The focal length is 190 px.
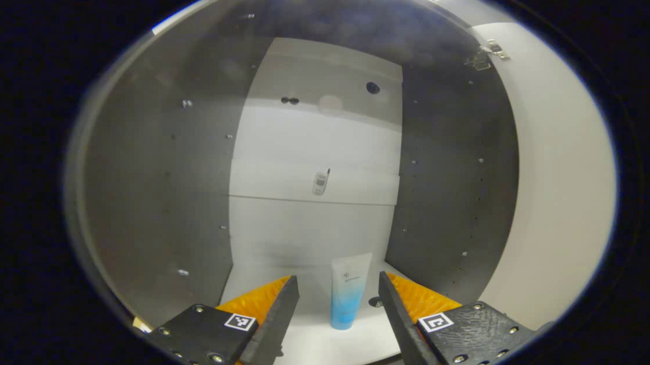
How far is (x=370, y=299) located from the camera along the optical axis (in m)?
0.26

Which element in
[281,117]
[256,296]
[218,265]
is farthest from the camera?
[281,117]

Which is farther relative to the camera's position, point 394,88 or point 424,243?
point 394,88

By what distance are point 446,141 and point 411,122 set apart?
0.13 metres

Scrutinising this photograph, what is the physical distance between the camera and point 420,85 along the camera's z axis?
351 millimetres

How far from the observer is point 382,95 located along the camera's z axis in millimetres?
415

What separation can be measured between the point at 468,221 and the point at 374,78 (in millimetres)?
436

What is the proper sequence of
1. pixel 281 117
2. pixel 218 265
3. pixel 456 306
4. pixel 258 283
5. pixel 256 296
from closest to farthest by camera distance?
pixel 456 306 < pixel 256 296 < pixel 218 265 < pixel 258 283 < pixel 281 117

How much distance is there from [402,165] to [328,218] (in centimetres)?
22.8

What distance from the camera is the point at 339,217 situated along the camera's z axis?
390 mm

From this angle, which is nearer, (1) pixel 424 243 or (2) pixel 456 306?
(2) pixel 456 306

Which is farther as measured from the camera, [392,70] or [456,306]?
[392,70]

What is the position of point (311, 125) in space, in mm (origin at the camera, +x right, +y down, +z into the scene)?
(-29, -134, 370)

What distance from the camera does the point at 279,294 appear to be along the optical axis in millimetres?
109

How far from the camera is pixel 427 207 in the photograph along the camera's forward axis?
1.070ft

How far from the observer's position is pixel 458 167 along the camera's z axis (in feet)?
0.85

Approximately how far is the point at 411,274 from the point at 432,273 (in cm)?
6.8

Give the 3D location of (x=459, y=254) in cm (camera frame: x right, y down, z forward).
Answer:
(22.2, 13.6, 22.7)

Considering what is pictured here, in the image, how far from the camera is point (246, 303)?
0.298 feet

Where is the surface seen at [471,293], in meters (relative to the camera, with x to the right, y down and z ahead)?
(0.229, 0.200, 0.173)

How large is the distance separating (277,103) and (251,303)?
38.3 cm

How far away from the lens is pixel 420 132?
362mm

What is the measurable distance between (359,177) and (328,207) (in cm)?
10.0
